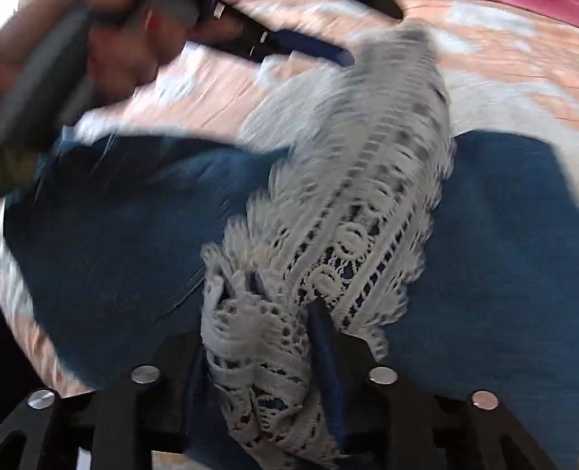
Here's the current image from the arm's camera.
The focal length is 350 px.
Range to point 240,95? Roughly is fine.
It's about 336 mm away.
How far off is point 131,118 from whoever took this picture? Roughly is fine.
Depth: 360 mm.
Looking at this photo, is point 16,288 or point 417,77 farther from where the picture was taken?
I think point 16,288.
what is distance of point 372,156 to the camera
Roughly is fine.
About 148 mm from the camera.
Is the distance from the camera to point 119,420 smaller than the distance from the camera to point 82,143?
yes
